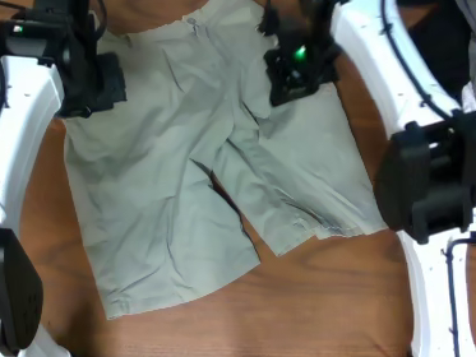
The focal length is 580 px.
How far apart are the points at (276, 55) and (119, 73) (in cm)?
22.3
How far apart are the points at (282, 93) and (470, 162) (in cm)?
29.7
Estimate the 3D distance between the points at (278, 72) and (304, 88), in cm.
4.4
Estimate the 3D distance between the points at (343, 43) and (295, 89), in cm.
14.7
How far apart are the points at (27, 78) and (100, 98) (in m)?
0.209
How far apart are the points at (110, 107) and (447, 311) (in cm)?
47.0
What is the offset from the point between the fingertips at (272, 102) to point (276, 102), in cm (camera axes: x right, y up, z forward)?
0.4, -0.2, -1.9
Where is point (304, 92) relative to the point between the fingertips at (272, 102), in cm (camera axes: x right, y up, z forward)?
3.6, 0.6, -8.1
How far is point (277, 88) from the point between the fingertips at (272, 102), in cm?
9.5
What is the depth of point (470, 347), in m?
0.668
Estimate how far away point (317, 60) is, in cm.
77.0
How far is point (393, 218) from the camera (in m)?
0.612
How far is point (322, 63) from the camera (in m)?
0.773
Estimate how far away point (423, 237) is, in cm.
60.0
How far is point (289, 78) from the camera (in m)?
0.799
